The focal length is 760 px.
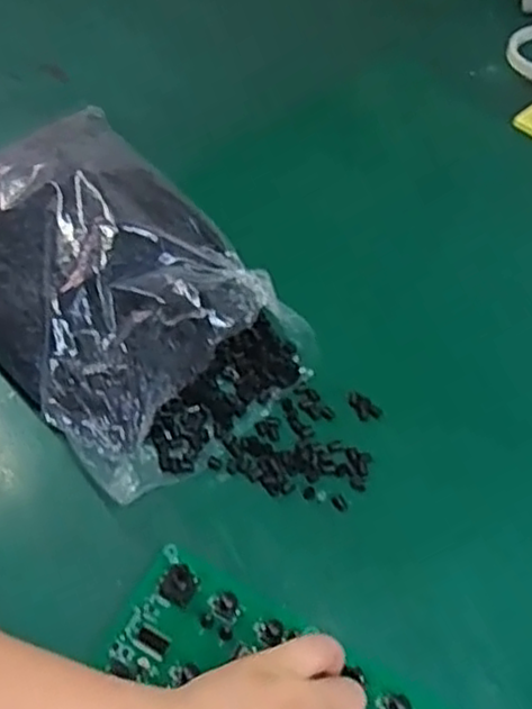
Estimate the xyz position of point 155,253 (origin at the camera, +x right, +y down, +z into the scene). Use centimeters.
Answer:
(-7.4, -6.8, 50.2)

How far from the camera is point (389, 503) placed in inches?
19.86

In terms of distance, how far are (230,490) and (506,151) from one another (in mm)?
428

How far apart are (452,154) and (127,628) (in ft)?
1.63

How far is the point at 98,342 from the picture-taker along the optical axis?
1.575 feet

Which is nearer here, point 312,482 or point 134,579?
point 134,579

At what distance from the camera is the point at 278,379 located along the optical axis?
538mm

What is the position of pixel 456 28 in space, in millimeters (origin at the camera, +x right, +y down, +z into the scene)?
(212, -365, 837)

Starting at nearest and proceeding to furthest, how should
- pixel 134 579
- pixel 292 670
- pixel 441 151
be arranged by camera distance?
1. pixel 292 670
2. pixel 134 579
3. pixel 441 151

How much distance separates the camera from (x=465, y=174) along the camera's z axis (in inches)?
26.94

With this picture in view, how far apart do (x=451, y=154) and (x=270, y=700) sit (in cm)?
51.3

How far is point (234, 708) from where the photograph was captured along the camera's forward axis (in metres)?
0.34

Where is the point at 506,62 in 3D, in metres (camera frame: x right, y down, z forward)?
(0.253, -0.309, 0.798)

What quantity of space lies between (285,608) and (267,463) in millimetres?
90

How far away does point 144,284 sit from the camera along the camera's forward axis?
48.4 centimetres

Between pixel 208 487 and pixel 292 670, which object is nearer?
pixel 292 670

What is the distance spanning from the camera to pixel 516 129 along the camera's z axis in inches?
28.33

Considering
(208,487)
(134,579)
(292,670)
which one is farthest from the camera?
(208,487)

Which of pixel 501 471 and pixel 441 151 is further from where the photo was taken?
pixel 441 151

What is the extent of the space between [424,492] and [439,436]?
0.04m

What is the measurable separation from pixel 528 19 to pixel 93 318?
25.14 inches

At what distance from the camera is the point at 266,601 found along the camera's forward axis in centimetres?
45.7

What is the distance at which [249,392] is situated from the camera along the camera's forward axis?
535 mm
